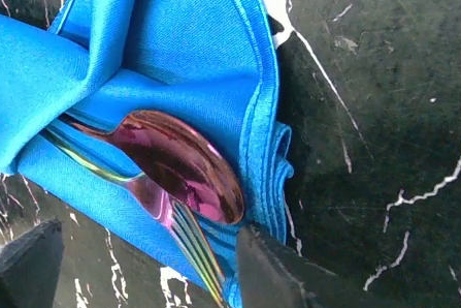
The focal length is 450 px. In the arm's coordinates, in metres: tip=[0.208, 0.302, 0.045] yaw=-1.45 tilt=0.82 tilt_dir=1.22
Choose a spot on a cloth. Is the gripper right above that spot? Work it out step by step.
Cloth: pixel (155, 41)
Where the gripper would land: (174, 213)
Error right in the picture ≈ -0.019 m
Error up in the picture ≈ 0.054 m
Picture right, in the arm's axes = (cos(yaw), sin(yaw)) = (cos(-1.45), sin(-1.45)) = (0.121, -0.993)
Picture up, in the arm's axes = (-sin(yaw), cos(yaw)) = (0.993, 0.121)
Move = error right * picture right + error up * picture up = -0.019 * (0.121, -0.993) + 0.054 * (0.993, 0.121) = (0.051, 0.025) m
New position = tip + move = (0.208, 0.302) + (0.051, 0.025) = (0.259, 0.327) m
Distance to move = sqrt(0.051^2 + 0.025^2) = 0.057 m
Lined up (within 0.02 m)? 0.057 >= 0.02, so no
